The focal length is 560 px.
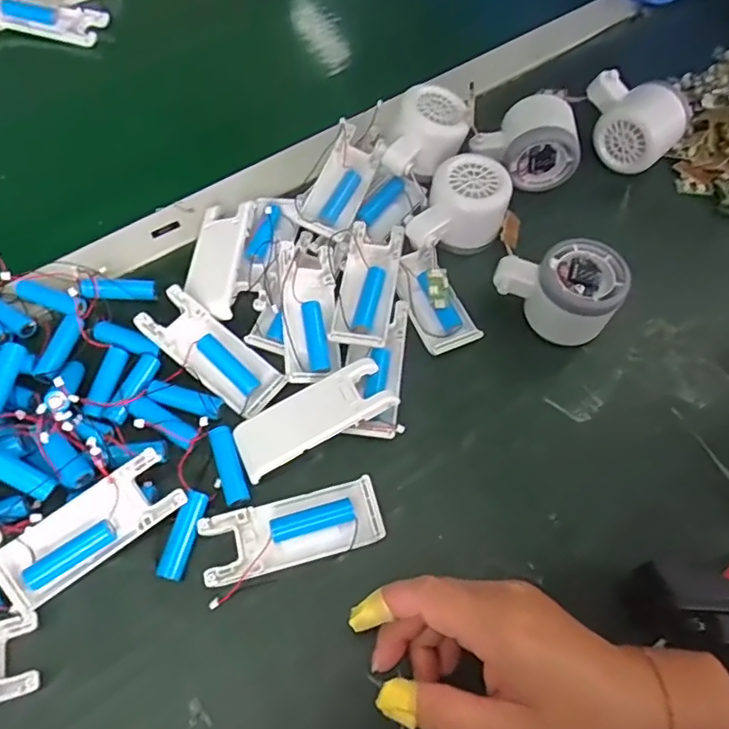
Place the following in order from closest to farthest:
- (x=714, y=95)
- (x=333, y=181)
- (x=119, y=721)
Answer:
(x=119, y=721) < (x=333, y=181) < (x=714, y=95)

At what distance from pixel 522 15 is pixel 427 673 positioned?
0.661m

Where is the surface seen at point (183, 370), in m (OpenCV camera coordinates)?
(-0.122, 0.004, 0.380)

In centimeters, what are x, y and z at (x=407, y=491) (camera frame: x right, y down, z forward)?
(2.7, 8.0, 35.5)

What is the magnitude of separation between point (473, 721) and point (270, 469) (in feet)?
0.571

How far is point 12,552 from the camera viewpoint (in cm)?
32.0

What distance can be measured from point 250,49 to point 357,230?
358 millimetres

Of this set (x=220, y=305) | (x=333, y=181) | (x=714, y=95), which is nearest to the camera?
(x=220, y=305)

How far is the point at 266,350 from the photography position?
0.389m

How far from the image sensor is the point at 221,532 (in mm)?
334

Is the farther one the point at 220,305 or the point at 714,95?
the point at 714,95

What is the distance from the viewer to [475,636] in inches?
10.33

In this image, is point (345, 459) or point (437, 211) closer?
point (345, 459)

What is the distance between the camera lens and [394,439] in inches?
14.36

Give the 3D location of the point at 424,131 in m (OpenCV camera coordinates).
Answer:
(0.046, -0.179, 0.431)

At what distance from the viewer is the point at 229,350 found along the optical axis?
387 mm

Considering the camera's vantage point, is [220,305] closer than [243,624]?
No

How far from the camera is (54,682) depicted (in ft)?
0.996

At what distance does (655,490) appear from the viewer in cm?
36.0

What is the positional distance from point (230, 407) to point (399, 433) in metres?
0.114

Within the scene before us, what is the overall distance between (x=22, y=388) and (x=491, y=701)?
0.332m

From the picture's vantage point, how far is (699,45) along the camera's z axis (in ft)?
1.924

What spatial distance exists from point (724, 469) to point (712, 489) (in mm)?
19
